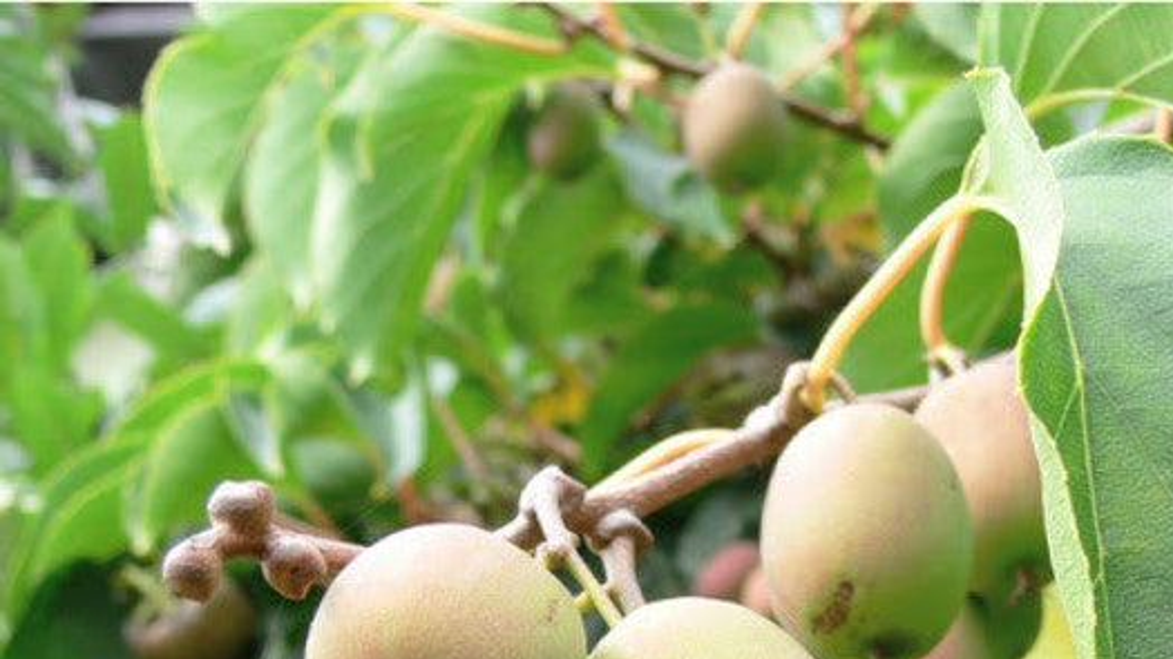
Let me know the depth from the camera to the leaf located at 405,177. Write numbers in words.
Forty-five centimetres.
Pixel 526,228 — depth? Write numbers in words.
Fifty-five centimetres.
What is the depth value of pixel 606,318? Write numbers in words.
Fifty-nine centimetres.
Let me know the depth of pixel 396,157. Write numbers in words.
Forty-five centimetres.
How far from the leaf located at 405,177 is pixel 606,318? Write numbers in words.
Fourteen centimetres.
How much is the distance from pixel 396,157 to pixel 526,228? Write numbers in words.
Ten centimetres.
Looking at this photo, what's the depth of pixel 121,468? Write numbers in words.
Forty-eight centimetres.
